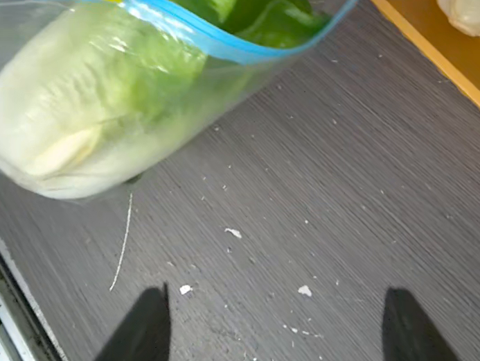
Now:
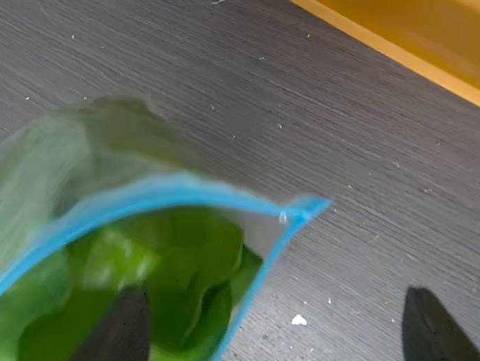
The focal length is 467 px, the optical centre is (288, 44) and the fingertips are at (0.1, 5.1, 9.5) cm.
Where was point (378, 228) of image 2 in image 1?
[397, 234]
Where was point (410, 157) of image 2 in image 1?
[442, 184]
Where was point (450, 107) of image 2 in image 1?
out of view
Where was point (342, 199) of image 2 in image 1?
[372, 200]
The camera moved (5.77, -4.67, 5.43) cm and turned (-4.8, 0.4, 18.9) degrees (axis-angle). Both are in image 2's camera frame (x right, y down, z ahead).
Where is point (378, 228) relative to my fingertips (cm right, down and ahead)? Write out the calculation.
Same point in image 1: (397, 234)
Lens distortion: small
Without the rotation = (397, 234) rotated by (4.8, -0.4, -18.9) degrees = (439, 147)
Disparity in y = 147 - 228 = -81 px
Pixels from centre = 147 - 44 = 103 px
Depth = (focal length × move down - pixels from centre × move ahead) / disparity = (467 × (-4.67) - 103 × 5.43) / (-81) = (-2180.89 - 559.29) / (-81) = -2740.18 / (-81) = 33.8 cm
Right of the camera ≈ 6.5 cm
Down from the camera ≈ 12.4 cm
Offset = (right, down, depth) - fingertips = (6.5, 12.4, 33.8) - (0.1, 5.1, 9.5) = (6.4, 7.3, 24.3) cm
Between the fingers? no
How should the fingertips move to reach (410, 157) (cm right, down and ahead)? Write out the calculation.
Same point in image 1: (442, 184)
Lens distortion: small
Without the rotation = (442, 184) rotated by (4.8, -0.4, -18.9) degrees = (466, 87)
Disparity in y = 87 - 157 = -70 px
Pixels from centre = 87 - 44 = 43 px
Depth = (focal length × move down - pixels from centre × move ahead) / disparity = (467 × (-4.67) - 43 × 5.43) / (-70) = (-2180.89 - 233.49) / (-70) = -2414.38 / (-70) = 34.5 cm
Right of the camera ≈ 9.0 cm
Down from the camera ≈ 7.8 cm
Offset = (right, down, depth) - fingertips = (9.0, 7.8, 34.5) - (0.1, 5.1, 9.5) = (8.9, 2.7, 25.0) cm
Between the fingers? no
